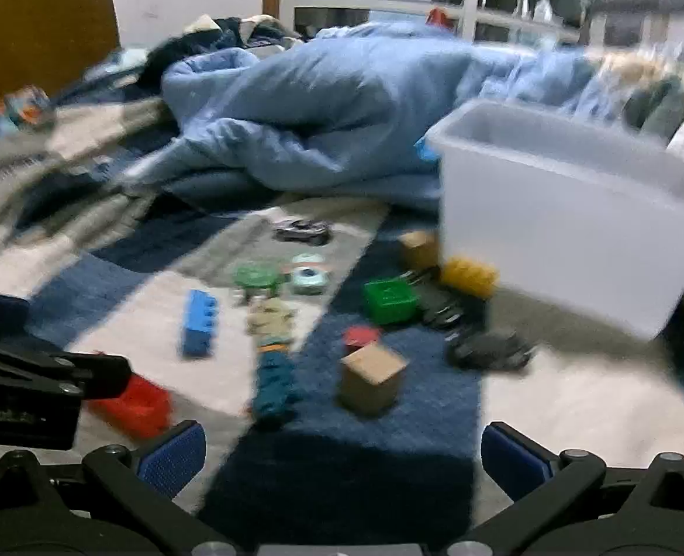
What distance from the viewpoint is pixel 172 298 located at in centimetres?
36.1

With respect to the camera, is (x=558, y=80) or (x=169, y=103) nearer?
(x=558, y=80)

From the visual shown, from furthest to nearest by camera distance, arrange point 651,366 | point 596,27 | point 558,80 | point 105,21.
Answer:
point 105,21
point 596,27
point 558,80
point 651,366

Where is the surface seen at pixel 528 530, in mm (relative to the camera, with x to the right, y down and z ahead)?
(31, 40, 58)

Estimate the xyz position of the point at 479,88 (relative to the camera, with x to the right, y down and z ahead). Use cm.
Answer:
(16.2, -22.9, 47.2)

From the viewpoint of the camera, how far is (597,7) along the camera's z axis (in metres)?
1.087

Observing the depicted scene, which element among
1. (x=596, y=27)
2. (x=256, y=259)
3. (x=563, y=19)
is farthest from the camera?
(x=563, y=19)

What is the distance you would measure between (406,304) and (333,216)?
21.3 centimetres

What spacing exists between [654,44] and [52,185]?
133.5 cm

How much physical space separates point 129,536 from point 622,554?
74mm

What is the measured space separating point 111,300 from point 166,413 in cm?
17.5

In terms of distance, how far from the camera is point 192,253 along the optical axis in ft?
1.401

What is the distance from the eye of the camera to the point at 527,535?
57 mm

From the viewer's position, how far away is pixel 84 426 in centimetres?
22.6

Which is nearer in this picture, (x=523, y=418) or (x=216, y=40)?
(x=523, y=418)

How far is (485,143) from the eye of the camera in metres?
0.472

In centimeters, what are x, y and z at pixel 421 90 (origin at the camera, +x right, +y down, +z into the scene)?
(8.6, -20.9, 45.0)

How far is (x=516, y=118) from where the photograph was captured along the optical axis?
0.445m

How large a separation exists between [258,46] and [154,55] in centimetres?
23.3

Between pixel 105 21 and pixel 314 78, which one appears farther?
pixel 105 21

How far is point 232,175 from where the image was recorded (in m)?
0.532

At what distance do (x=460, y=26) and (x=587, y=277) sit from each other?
90.83 inches

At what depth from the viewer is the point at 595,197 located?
0.958 ft
